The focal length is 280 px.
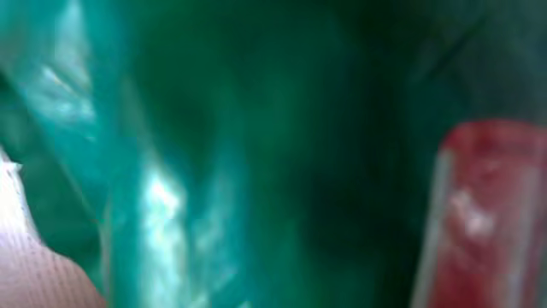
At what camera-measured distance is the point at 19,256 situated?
14.0 centimetres

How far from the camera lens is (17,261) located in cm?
14.1

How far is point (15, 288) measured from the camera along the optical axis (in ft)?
0.475

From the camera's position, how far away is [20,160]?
129 mm

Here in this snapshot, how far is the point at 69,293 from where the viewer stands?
147 mm

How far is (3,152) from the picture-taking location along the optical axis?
127 millimetres

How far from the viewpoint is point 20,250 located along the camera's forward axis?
0.139m

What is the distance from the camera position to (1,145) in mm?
126

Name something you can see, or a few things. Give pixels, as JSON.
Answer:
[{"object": "green packet", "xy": [214, 154]}]
